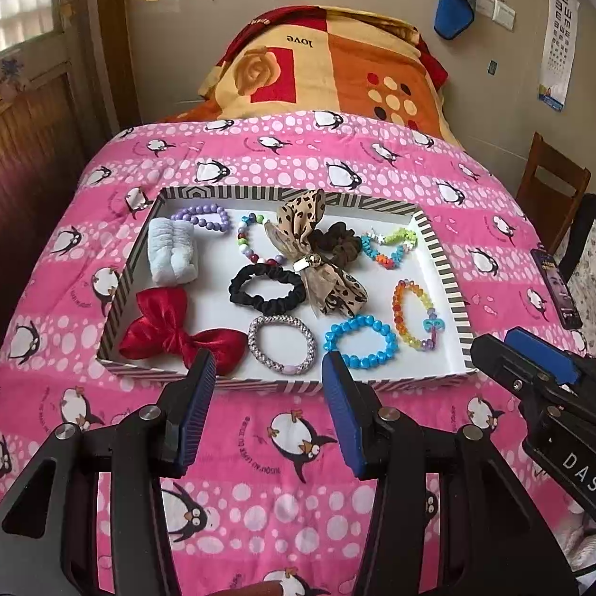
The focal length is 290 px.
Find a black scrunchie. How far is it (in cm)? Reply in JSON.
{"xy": [277, 305], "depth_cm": 26.1}
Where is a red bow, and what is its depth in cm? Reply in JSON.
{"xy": [156, 333], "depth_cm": 23.2}
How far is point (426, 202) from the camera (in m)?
0.390
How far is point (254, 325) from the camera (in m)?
0.257
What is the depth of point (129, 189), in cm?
36.3
